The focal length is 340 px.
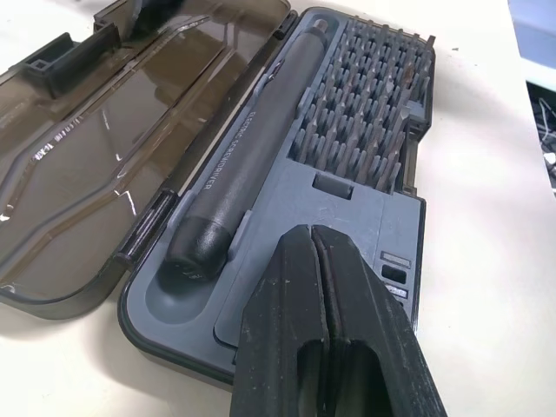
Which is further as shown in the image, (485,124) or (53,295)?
(485,124)

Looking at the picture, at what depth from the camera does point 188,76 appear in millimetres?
166

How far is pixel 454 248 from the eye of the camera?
13.4 cm

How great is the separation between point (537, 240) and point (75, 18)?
0.838ft

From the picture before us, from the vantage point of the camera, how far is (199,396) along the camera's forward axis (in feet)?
0.296

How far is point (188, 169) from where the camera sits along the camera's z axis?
0.393ft

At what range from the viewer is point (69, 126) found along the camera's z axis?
135 mm

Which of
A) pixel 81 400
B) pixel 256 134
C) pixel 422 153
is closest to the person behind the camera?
pixel 81 400

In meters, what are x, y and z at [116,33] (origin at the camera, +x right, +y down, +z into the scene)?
(-0.079, -0.087, 0.167)

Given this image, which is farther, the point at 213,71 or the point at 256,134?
the point at 213,71

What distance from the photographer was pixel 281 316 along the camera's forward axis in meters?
0.060

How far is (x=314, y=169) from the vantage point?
0.125 meters

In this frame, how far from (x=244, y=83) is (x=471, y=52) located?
0.592ft

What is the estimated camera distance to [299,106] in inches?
5.61

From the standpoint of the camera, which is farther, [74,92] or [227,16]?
[227,16]

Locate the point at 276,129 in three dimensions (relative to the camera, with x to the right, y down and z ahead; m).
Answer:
(-0.001, -0.030, 0.128)

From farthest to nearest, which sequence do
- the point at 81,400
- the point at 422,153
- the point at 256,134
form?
the point at 422,153 → the point at 256,134 → the point at 81,400

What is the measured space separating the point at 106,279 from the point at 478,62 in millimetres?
259

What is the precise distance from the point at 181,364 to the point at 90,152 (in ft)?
0.289

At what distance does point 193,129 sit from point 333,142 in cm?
5.9

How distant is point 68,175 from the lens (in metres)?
0.120

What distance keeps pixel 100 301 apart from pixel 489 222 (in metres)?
0.151

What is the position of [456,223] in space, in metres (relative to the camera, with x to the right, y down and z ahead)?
(0.074, 0.006, 0.141)
